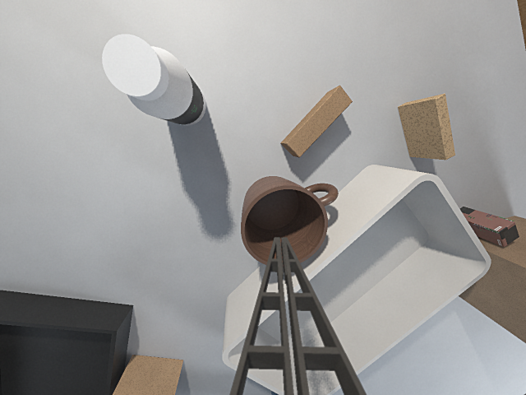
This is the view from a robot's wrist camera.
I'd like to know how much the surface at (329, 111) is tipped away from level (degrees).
Approximately 0 deg.

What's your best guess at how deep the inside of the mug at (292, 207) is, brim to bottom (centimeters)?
Approximately 7.1 centimetres.

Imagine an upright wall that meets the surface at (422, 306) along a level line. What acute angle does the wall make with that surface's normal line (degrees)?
Approximately 90 deg.

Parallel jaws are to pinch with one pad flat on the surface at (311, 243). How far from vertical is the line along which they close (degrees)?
Approximately 88 deg.

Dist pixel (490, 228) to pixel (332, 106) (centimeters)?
Approximately 26.5 centimetres.

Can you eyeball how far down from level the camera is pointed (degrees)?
Approximately 72 deg.

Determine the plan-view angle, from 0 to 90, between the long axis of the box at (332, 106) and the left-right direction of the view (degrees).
Approximately 46 deg.

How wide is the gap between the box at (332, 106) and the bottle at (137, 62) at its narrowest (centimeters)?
Approximately 9.3 centimetres.

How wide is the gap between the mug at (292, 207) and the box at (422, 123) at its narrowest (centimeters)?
Approximately 12.6 centimetres.

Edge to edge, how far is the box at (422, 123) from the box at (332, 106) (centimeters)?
Approximately 7.7 centimetres.

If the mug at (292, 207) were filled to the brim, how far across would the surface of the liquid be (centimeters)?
Approximately 7.7 centimetres.

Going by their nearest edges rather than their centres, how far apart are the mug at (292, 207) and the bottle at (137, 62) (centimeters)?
Approximately 9.0 centimetres.

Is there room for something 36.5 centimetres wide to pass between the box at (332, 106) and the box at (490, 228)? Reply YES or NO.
NO.

